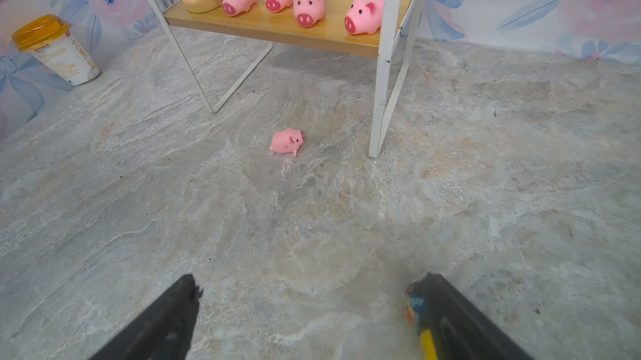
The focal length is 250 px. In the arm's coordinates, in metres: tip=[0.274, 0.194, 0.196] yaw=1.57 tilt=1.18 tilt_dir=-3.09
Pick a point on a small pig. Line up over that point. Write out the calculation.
Small pig: pixel (363, 18)
Where the gripper would land: (340, 342)
Gap right in the picture ≈ 0.042 m
Gap up in the picture ≈ 0.197 m
Picture right, in the arm's axes = (cos(yaw), sin(yaw)) = (cos(1.57), sin(1.57)) = (0.001, 1.000)
Picture up, in the arm's axes = (-sin(yaw), cos(yaw)) = (-1.000, 0.001)
Move = gap right × picture right + gap up × picture up = 0.042 × (0.001, 1.000) + 0.197 × (-1.000, 0.001) = (-0.197, 0.042) m
Target = tip + move = (0.274, 0.194) + (-0.197, 0.042) = (0.077, 0.236) m
Length of the move = √((-0.197)² + 0.042²) = 0.201 m
Lined up before the move (within 0.02 m)? 0.201 ≥ 0.02, so no
